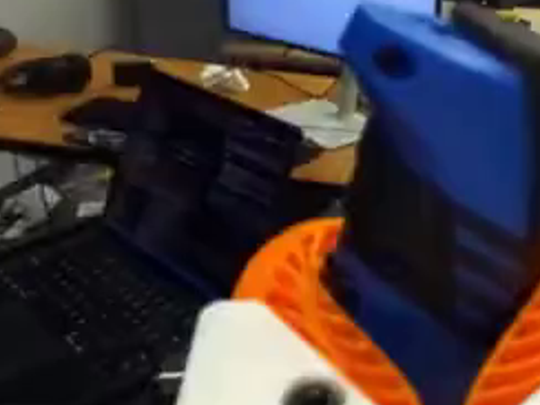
[request] Am I right that the spot at pixel (116, 246) is closer to the camera than the spot at pixel (242, 5), or not?
[reply] yes
[request] The spot at pixel (217, 25) — depth in millimeters? Answer in a sentence.
[reply] The spot at pixel (217, 25) appears at a camera distance of 2873 millimetres.
[request] Roughly how far is the spot at pixel (217, 25) from the spot at pixel (69, 233) in the actual scene in millimeters? Answer in a sentence.
[reply] The 3D distance between the spot at pixel (217, 25) and the spot at pixel (69, 233) comes to 1969 millimetres.
[request] Guess how far the spot at pixel (43, 381) is from the lens. I need it in millimeters. Answer in a sentence.
[reply] From the look of it, the spot at pixel (43, 381) is 782 millimetres from the camera.
[request] Please determine how far apart the spot at pixel (162, 346) and the spot at pixel (206, 3) are. I need it in millimeters. Answer in a sentence.
[reply] The real-world distance between the spot at pixel (162, 346) and the spot at pixel (206, 3) is approximately 2224 millimetres.
[request] What distance is the spot at pixel (206, 3) from the camera at in millimeters? Answer in a sentence.
[reply] In this image, the depth of the spot at pixel (206, 3) is roughly 2864 millimetres.
